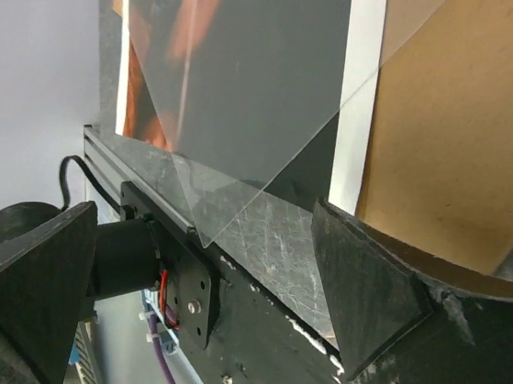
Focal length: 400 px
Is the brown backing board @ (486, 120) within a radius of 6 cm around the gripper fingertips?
No.
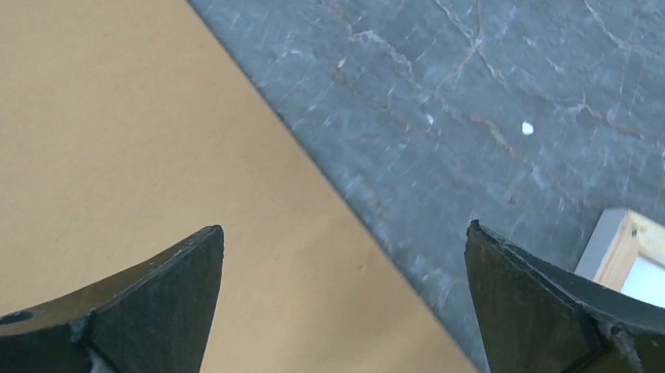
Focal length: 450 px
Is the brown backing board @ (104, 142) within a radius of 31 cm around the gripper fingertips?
Yes.
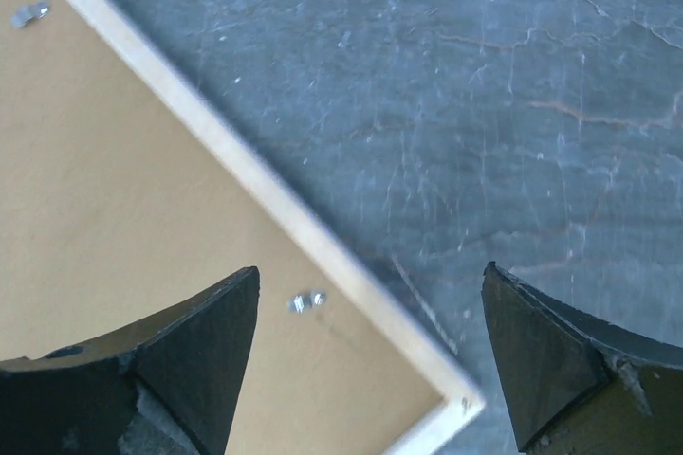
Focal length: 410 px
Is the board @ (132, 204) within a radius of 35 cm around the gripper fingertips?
Yes.
